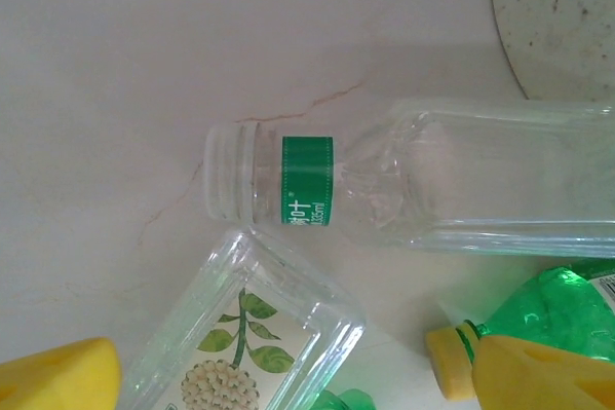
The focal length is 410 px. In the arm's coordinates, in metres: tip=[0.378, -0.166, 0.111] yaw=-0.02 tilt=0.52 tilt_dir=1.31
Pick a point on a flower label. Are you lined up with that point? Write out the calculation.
Flower label: pixel (237, 373)
Going straight down, the gripper lands at: (282, 328)
Offset right in the picture ≈ -0.014 m
Offset up in the picture ≈ -0.013 m
Picture right, in the arm's axes = (cos(yaw), sin(yaw)) = (cos(-0.02), sin(-0.02)) = (1.000, -0.020)
Picture up, in the arm's axes = (-sin(yaw), cos(yaw)) = (0.020, 1.000)
Move = offset right · picture right + offset up · picture up = -0.014 · (1.000, -0.020) + (-0.013) · (0.020, 1.000) = (-0.014, -0.013) m
Target = tip + move = (0.378, -0.166) + (-0.014, -0.013) = (0.364, -0.179) m
Distance to move = √((-0.014)² + (-0.013)²) = 0.019 m
Lined up (within 0.02 m)? 0.019 < 0.02, so yes
